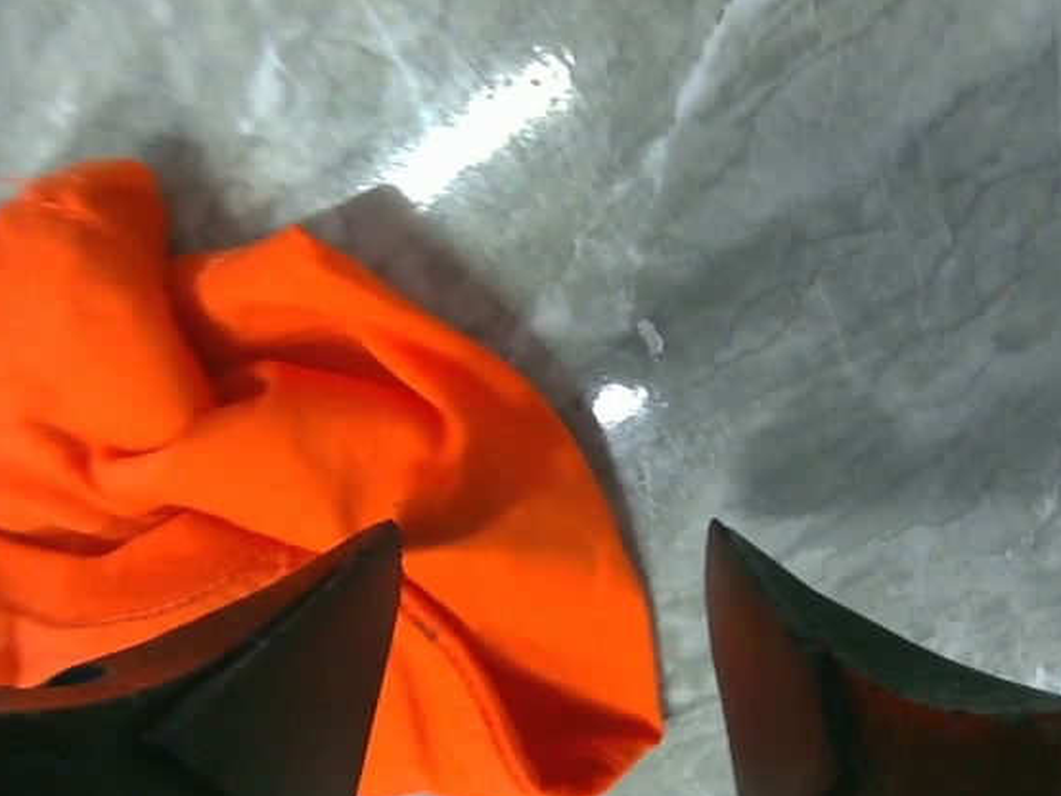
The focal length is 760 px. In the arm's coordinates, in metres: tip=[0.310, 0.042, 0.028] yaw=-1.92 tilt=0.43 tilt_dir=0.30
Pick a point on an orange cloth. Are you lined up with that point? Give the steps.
Orange cloth: pixel (175, 429)
Spot straight below the gripper: (561, 520)
Offset right in the picture: about -0.075 m
Offset up in the picture: about 0.019 m
Picture right, in the arm's axes = (cos(yaw), sin(yaw)) = (cos(-1.92), sin(-1.92)) = (-0.342, -0.940)
Picture up, in the arm's axes = (-sin(yaw), cos(yaw)) = (0.940, -0.342)
Move = offset right * picture right + offset up * picture up = -0.075 * (-0.342, -0.940) + 0.019 * (0.940, -0.342) = (0.044, 0.064) m
New position = tip + move = (0.310, 0.042) + (0.044, 0.064) = (0.354, 0.106) m
Length of the move = sqrt(0.044^2 + 0.064^2) = 0.078 m
Lined up (within 0.02 m)? 0.078 >= 0.02, so no
